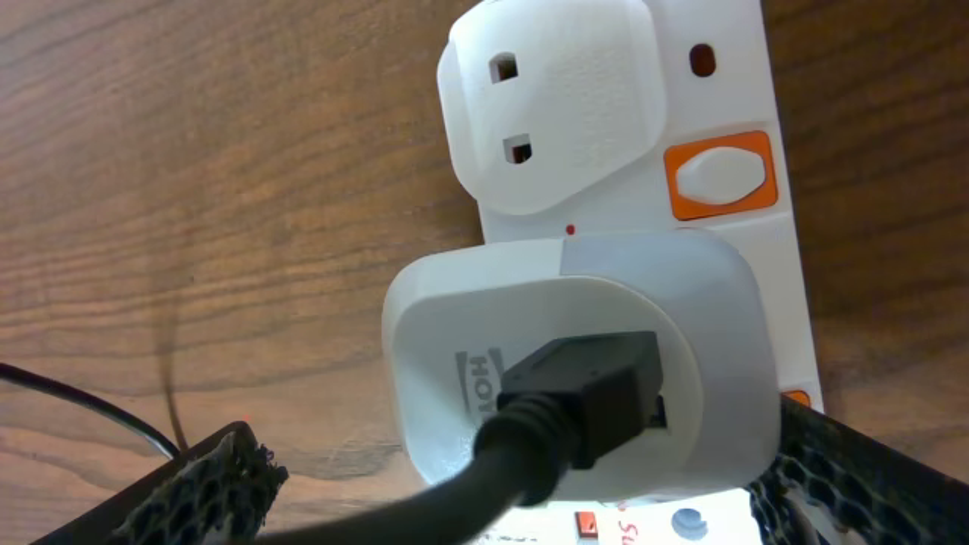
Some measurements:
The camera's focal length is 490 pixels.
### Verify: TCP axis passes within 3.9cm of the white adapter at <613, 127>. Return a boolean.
false

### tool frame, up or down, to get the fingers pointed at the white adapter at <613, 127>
Up.

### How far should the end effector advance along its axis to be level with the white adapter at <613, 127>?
Roughly 3.3cm.

